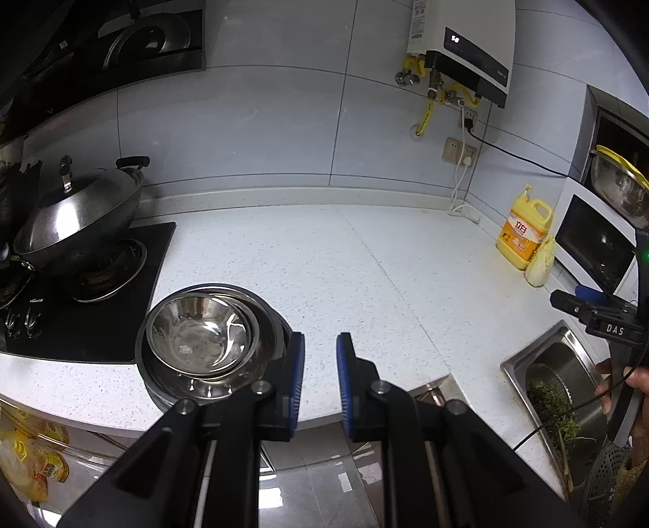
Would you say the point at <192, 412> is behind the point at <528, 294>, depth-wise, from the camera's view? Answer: No
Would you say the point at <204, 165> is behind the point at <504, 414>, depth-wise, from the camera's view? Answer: Yes
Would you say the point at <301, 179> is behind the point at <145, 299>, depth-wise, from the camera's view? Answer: Yes
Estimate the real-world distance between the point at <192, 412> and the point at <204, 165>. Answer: Around 620 millimeters
